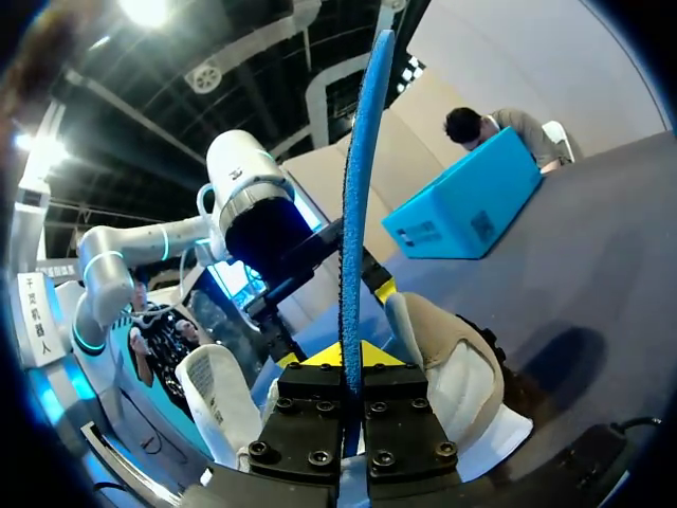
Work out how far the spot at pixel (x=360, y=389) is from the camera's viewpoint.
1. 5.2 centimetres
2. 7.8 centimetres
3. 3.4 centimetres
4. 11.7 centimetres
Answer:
2.
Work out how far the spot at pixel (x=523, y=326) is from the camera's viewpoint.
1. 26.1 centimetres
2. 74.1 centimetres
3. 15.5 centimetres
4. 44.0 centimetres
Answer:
3.
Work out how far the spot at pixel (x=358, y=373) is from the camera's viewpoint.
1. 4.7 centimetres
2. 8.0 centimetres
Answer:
2.
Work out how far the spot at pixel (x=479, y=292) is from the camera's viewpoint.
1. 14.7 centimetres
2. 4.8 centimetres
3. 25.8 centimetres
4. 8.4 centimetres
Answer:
3.
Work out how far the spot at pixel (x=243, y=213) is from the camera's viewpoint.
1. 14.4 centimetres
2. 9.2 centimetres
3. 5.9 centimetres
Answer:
1.
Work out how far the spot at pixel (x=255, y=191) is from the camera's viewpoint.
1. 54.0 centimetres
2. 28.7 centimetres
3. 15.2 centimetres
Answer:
3.
